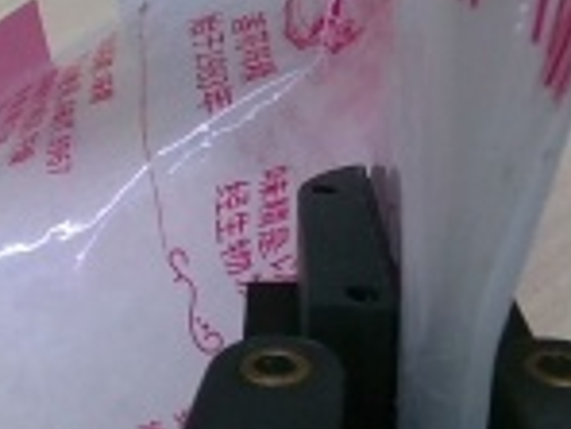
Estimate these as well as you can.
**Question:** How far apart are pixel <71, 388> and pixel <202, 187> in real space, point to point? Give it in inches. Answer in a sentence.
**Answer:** Measured in 3D, the distance from pixel <71, 388> to pixel <202, 187> is 1.5 in.

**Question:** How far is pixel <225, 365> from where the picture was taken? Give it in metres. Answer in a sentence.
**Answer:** The range from the camera to pixel <225, 365> is 0.076 m.

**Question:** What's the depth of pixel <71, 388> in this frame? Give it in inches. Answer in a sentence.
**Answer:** The camera is separated from pixel <71, 388> by 5.2 in.

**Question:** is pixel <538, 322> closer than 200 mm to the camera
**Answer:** yes

